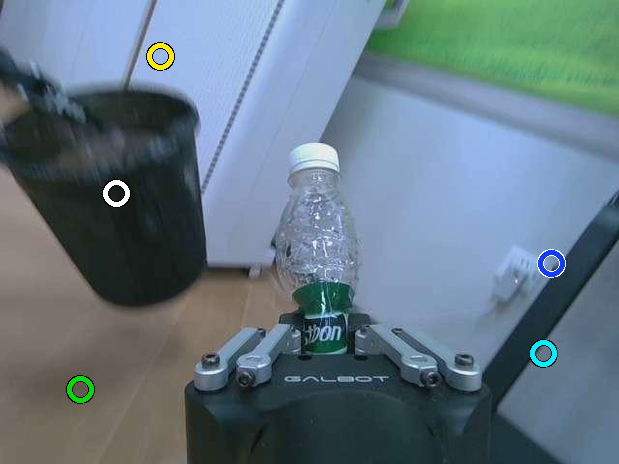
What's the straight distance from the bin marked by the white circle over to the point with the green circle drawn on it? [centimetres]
33.4 centimetres

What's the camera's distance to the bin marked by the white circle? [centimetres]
37.7 centimetres

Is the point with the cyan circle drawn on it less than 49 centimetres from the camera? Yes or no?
No

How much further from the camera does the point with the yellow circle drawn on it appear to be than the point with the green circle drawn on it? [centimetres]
50.9 centimetres

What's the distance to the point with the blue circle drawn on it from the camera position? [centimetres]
86.1 centimetres

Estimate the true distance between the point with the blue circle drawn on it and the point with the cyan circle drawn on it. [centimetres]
20.6 centimetres

